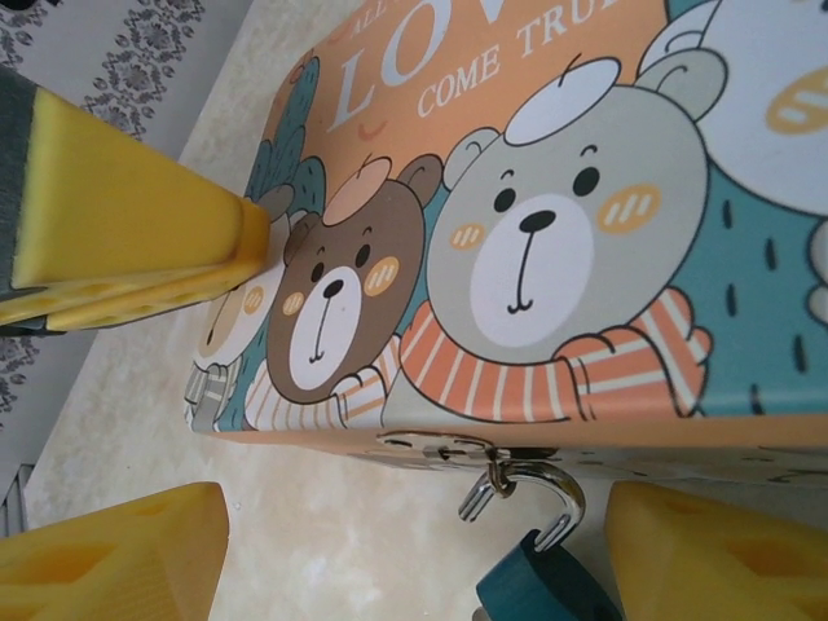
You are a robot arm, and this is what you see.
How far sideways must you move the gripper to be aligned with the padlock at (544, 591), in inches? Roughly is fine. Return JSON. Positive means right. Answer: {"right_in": 1}
